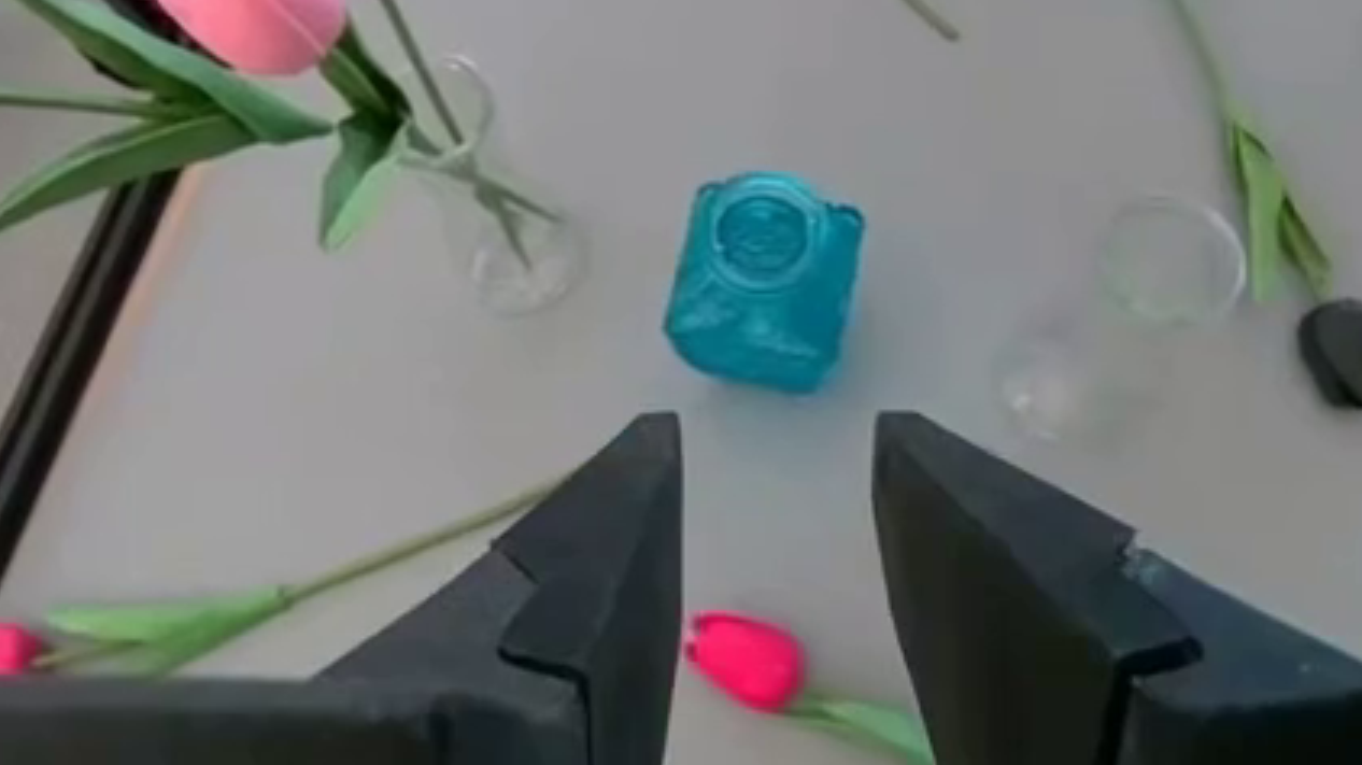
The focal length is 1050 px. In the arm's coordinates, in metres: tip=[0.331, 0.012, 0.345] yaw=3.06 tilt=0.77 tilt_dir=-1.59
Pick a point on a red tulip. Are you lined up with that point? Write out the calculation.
Red tulip: at (743, 653)
Going straight down, the gripper lands at: (762, 687)
Gap right in the image ≈ -0.007 m
Gap up in the image ≈ 0.012 m
Image right, in the arm's axes = (cos(yaw), sin(yaw)) = (cos(3.06), sin(3.06)) = (-0.997, 0.082)
Image up, in the arm's axes = (-sin(yaw), cos(yaw)) = (-0.082, -0.997)
Move = gap right × image right + gap up × image up = -0.007 × (-0.997, 0.082) + 0.012 × (-0.082, -0.997) = (0.006, -0.013) m
Goal = tip + move = (0.331, 0.012) + (0.006, -0.013) = (0.337, -0.001) m
Length of the move = √(0.006² + (-0.013)²) = 0.014 m
Lined up (within 0.02 m)? 0.014 < 0.02, so yes
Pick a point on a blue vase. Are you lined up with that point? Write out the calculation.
Blue vase: at (772, 253)
Going straight down, the gripper lands at: (762, 687)
Gap right in the image ≈ 0.006 m
Gap up in the image ≈ 0.136 m
Image right, in the arm's axes = (cos(yaw), sin(yaw)) = (cos(3.06), sin(3.06)) = (-0.997, 0.082)
Image up, in the arm's axes = (-sin(yaw), cos(yaw)) = (-0.082, -0.997)
Move = gap right × image right + gap up × image up = 0.006 × (-0.997, 0.082) + 0.136 × (-0.082, -0.997) = (-0.017, -0.135) m
Goal = tip + move = (0.331, 0.012) + (-0.017, -0.135) = (0.314, -0.123) m
Length of the move = √((-0.017)² + (-0.135)²) = 0.136 m
Lined up (within 0.02 m)? 0.136 ≥ 0.02, so no
